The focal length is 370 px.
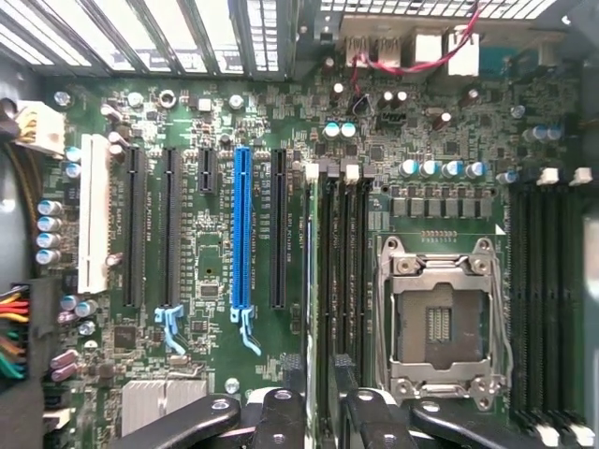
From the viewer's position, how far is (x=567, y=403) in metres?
0.217

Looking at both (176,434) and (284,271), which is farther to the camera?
(284,271)

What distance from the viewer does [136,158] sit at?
20.3 cm

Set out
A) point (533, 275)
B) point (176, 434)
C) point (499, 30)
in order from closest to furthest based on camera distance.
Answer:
point (176, 434) → point (499, 30) → point (533, 275)

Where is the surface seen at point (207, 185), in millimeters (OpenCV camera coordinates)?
(-51, -24, 207)

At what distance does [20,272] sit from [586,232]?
33.2cm

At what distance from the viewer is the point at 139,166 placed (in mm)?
204

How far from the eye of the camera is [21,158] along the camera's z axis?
196mm

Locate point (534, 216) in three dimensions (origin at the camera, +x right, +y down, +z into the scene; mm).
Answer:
(143, -7, 221)

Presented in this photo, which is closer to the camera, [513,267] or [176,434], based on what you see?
[176,434]

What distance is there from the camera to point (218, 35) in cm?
17.0

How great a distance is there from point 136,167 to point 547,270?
24.7 centimetres

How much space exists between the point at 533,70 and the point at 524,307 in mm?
139

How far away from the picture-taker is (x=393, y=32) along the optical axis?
198mm

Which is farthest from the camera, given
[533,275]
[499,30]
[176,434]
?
[533,275]

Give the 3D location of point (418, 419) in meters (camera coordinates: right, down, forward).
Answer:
(0.031, 0.049, 0.095)

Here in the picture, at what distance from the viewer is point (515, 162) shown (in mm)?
224

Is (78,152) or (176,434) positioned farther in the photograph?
(78,152)

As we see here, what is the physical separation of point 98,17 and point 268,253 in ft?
0.457

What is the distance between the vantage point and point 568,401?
0.714 ft

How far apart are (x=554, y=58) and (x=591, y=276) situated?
5.13 inches

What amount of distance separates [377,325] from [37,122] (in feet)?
0.704

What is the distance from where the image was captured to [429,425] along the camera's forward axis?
93mm
